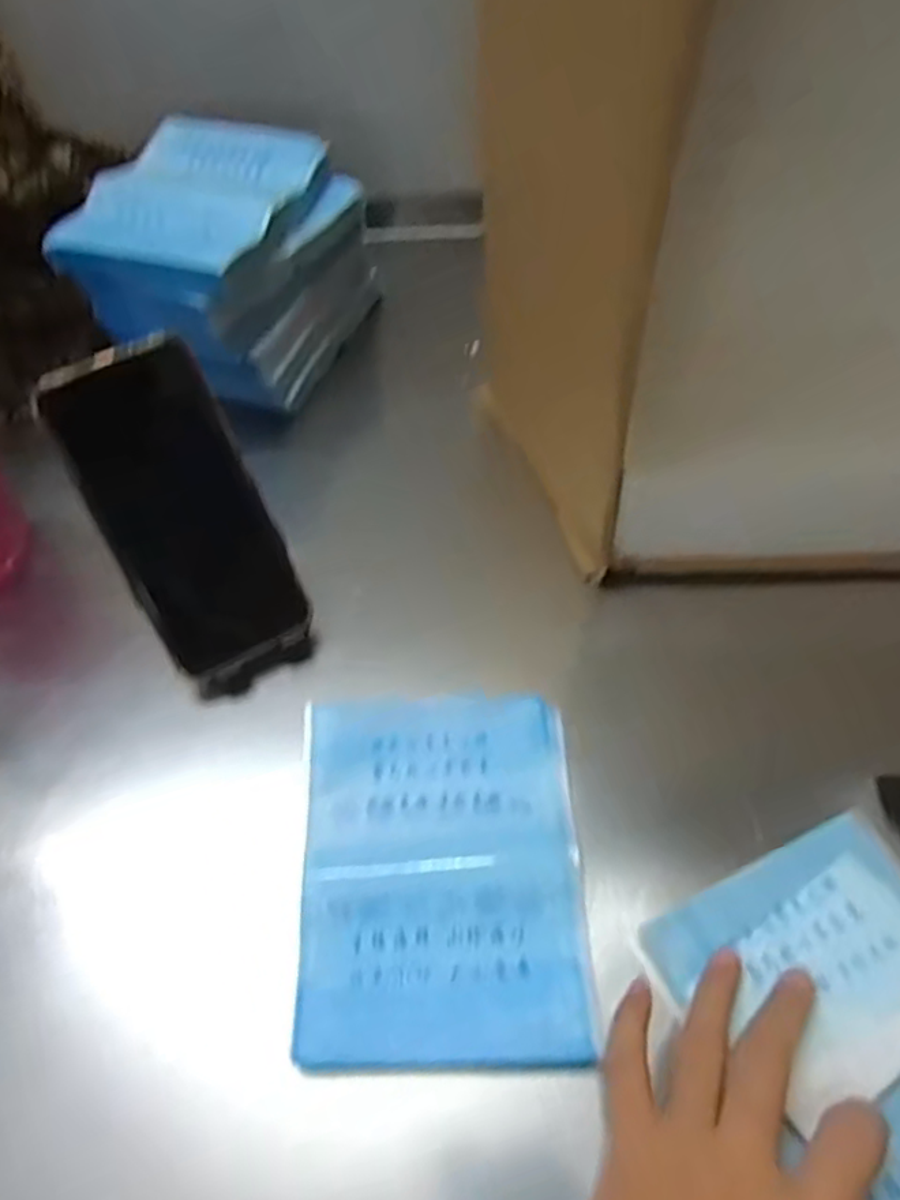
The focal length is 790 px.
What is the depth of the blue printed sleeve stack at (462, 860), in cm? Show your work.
Edges: (444, 697), (444, 1069)
Physical span across the view: about 16.9 cm
Apparent span = 1069 - 697 = 372 px
Distance from the camera = focal length * physical span / apparent span = 790 * 16.9 / 372 = 35.9 cm
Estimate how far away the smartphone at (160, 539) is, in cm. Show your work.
Edges: (99, 352), (265, 674)
Physical span across the view: about 18.2 cm
Apparent span = sqrt((265 - 99)^2 + (674 - 352)^2) = 362 px
Distance from the camera = focal length * physical span / apparent span = 790 * 18.2 / 362 = 39.7 cm
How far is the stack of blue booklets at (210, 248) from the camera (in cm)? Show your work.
Edges: (99, 176), (339, 354)
Physical span across the view: about 20.7 cm
Apparent span = sqrt((339 - 99)^2 + (354 - 176)^2) = 299 px
Distance from the camera = focal length * physical span / apparent span = 790 * 20.7 / 299 = 54.7 cm
